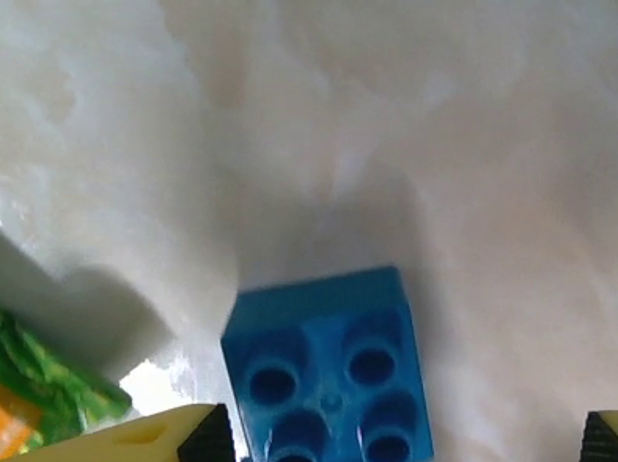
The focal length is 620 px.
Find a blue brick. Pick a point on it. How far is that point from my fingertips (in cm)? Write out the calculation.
Where the fingertips would meet: at (408, 438), depth ≈ 9.4 cm
Blue brick: at (321, 352), depth ≈ 10.2 cm
Forward = object depth − fingertip depth = 10.2 − 9.4 = 0.8 cm
Right of the fingertips ≈ -1.4 cm
Down from the fingertips ≈ -1.1 cm
Distance = √(forward² + right² + down²) = √(0.8² + (-1.4)² + (-1.1)²) = 2.0 cm
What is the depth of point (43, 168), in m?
0.109
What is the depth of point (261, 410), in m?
0.099
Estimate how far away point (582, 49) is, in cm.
11.4
